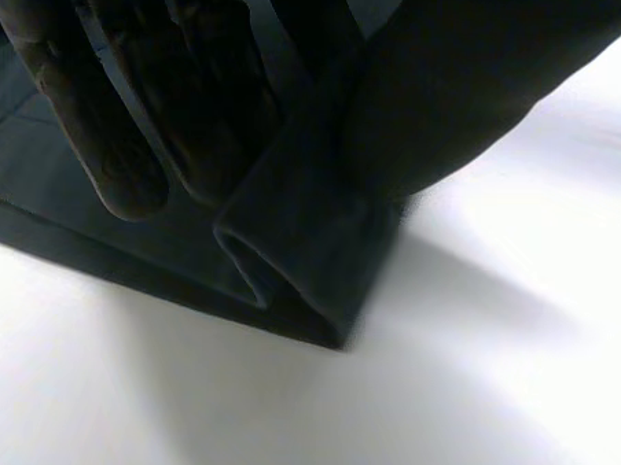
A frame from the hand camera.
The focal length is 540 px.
How far is it from pixel x=411, y=291 over to pixel x=543, y=231? Answer in inches. Tell me briefly. They're about 2.1 in apart.
How much further away from here is pixel x=591, y=196 than pixel x=432, y=372? Answer in inches. Tell me briefly. Looks like 1.3 in.
Which one's nearer, pixel x=377, y=412 or pixel x=602, y=169? Tell me briefly. Pixel x=377, y=412, it seems.
Work out how far pixel x=543, y=231 is from the camera's viewpoint. Answer in inches. Tell me briefly. I'd estimate 7.8 in.
